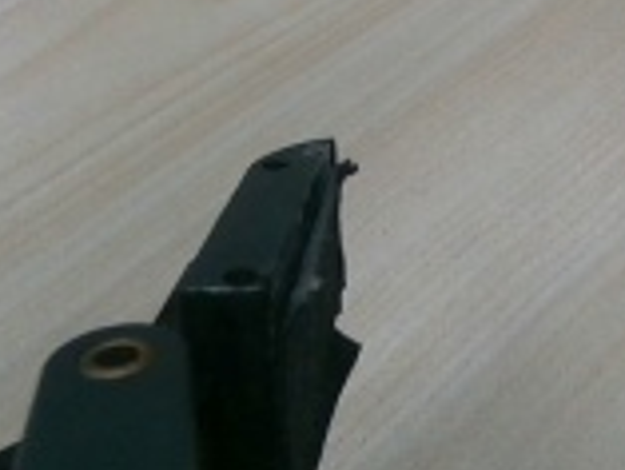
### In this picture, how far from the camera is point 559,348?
Looks like 15.2cm.

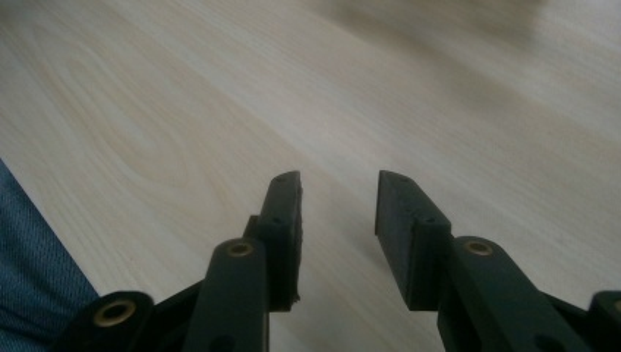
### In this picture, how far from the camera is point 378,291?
Looks like 12.2cm.

